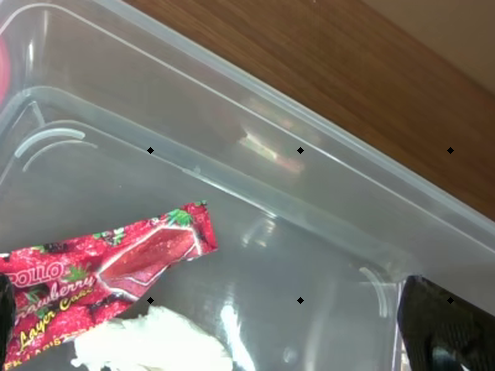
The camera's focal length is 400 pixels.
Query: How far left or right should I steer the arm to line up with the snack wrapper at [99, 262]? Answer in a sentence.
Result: To line the gripper up with the snack wrapper at [99, 262], it needs to move 5.3 cm to the left.
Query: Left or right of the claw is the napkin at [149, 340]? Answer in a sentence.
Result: In the photo, the napkin at [149, 340] is found to the left of the gripper.
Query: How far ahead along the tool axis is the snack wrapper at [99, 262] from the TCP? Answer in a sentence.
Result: Depth-wise, along the approach, the snack wrapper at [99, 262] lies in front of the fingers by 8.2 cm.
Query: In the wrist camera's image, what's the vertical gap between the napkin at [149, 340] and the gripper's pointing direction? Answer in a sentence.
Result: The gripper-frame vertical offset from the gripper line to the napkin at [149, 340] comes out to 9.3 cm down.
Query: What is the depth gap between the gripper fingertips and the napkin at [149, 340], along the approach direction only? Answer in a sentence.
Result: Measured along the approach axis, the fingertips are short of the napkin at [149, 340] by 6.4 cm.
